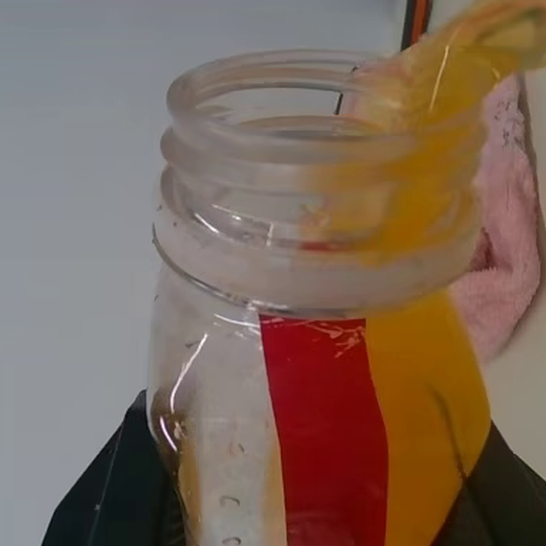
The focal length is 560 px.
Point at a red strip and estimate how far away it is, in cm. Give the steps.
Pixel: (331, 429)
Edges: (285, 500), (385, 493)
Apparent size = sqrt((385 - 285)**2 + (500 - 493)**2) = 100 px
Real size ~ 1.1 cm
Depth = focal length * real size / apparent size = 560 * 1.1 / 100 = 6.2 cm
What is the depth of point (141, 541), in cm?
6.2
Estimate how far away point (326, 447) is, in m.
0.064
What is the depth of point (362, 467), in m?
0.063
